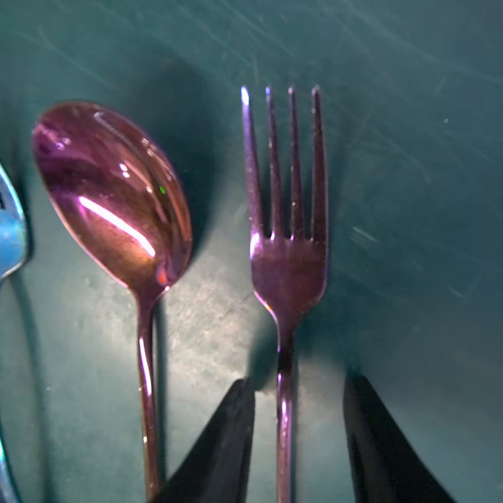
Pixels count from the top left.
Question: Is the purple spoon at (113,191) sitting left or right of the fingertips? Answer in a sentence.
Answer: In the photo, the purple spoon at (113,191) is found to the left of the gripper.

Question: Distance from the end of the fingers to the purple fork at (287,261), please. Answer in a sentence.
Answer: The gap between the jaw tips and the purple fork at (287,261) is about 4.7 cm.

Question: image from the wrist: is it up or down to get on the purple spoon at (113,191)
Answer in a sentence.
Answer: To face the purple spoon at (113,191) head-on, the arm should shift in its camera frame up.

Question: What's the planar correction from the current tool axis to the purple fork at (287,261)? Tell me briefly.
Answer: It's 0.2 cm to the left and 4.6 cm up.

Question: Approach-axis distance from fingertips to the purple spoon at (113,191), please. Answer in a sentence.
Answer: The approach-axis offset between the TCP and the purple spoon at (113,191) is 0.8 cm.

